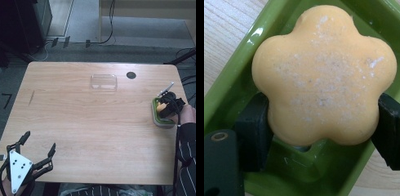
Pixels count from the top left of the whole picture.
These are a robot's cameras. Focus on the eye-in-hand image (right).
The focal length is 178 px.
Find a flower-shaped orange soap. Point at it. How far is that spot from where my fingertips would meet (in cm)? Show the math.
Where the fingertips would meet: pixel (323, 108), depth: about 11.2 cm
Flower-shaped orange soap: pixel (324, 73), depth: about 7.1 cm
Forward = object depth - fingertip depth = 7.1 - 11.2 = -4.1 cm
Right of the fingertips: about -0.3 cm
Down from the fingertips: about -1.6 cm
Straight-line distance = sqrt(forward^2 + right^2 + down^2) = sqrt((-4.1)^2 + (-0.3)^2 + (-1.6)^2) = 4.4 cm
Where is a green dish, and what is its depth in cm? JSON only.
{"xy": [219, 110], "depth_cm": 8.6}
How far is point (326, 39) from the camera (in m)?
0.071
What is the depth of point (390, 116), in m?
0.074
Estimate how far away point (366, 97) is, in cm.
7.5
